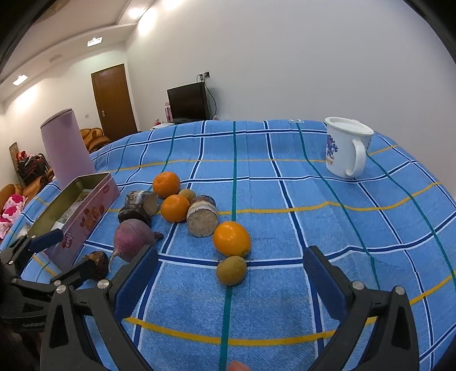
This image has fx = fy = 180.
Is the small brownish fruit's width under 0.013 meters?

No.

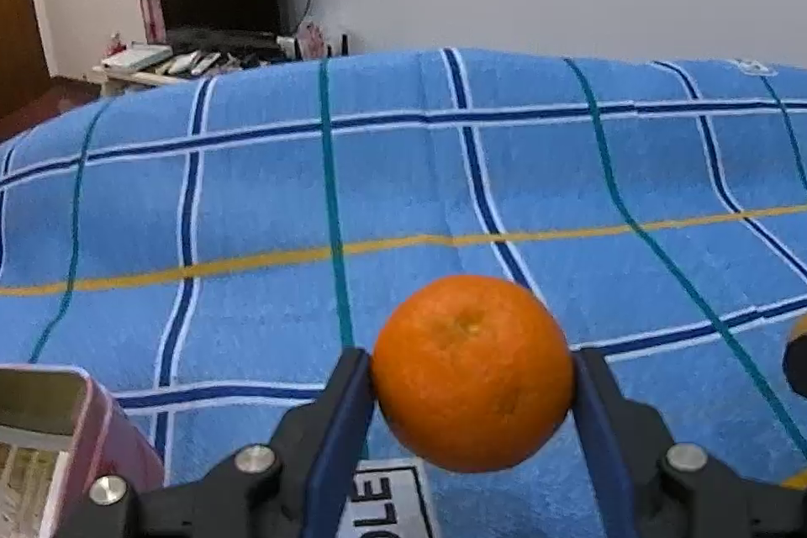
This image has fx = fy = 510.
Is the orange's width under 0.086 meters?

Yes.

